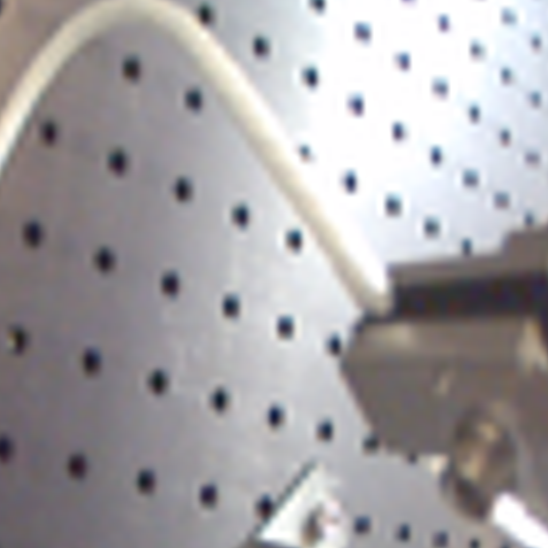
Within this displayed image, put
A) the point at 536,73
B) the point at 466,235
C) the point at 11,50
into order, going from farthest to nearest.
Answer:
the point at 536,73, the point at 466,235, the point at 11,50

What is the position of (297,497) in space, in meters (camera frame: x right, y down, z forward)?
(0.009, 0.061, 0.292)

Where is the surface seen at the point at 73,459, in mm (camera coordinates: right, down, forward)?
(-66, 46, 261)

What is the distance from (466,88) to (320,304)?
0.409 feet

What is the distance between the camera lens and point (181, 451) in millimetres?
267

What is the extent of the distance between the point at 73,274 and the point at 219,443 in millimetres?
69

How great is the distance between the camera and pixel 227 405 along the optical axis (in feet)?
0.92

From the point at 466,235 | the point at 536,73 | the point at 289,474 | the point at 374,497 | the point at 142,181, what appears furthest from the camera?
the point at 536,73

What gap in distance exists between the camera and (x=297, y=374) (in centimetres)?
30.0

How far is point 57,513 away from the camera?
0.780 feet

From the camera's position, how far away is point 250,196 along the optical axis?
29.1cm

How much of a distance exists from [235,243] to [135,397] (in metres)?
0.06

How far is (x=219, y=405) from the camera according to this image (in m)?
0.30

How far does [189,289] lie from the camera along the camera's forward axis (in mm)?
273

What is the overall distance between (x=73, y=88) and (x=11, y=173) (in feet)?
0.10

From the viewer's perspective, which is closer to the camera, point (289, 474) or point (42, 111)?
point (42, 111)

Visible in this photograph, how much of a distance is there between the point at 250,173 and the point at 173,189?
28 millimetres

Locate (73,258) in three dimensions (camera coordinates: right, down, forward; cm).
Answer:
(-6.2, -0.4, 24.7)

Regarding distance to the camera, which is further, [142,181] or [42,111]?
[142,181]

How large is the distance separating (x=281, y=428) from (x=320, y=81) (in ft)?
0.34

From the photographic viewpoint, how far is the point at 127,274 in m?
0.26

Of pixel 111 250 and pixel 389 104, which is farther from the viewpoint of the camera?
pixel 389 104

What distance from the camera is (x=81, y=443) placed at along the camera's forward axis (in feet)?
0.80
